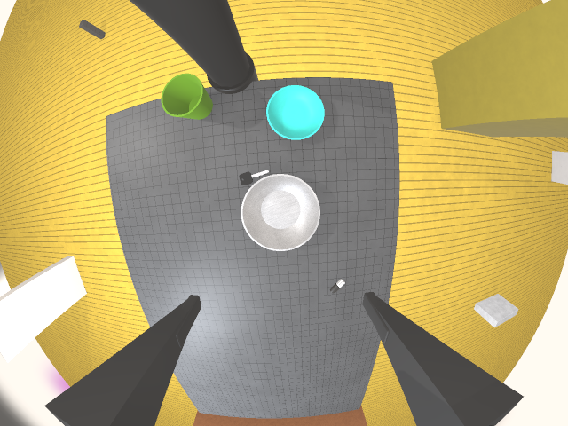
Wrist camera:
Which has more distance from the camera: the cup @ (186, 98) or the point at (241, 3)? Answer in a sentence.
For the point at (241, 3) versus the cup @ (186, 98), the deeper object is the point at (241, 3).
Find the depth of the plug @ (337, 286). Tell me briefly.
The scene depth at the plug @ (337, 286) is 44.7 cm.
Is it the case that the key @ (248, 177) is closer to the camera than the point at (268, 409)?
yes
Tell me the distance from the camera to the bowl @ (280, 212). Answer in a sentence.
The distance from the camera to the bowl @ (280, 212) is 41.9 cm.
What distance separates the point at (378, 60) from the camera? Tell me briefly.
The scene depth at the point at (378, 60) is 102.8 cm.
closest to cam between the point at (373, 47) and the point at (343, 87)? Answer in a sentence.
Checking the point at (373, 47) against the point at (343, 87), the one with less depth is the point at (343, 87).
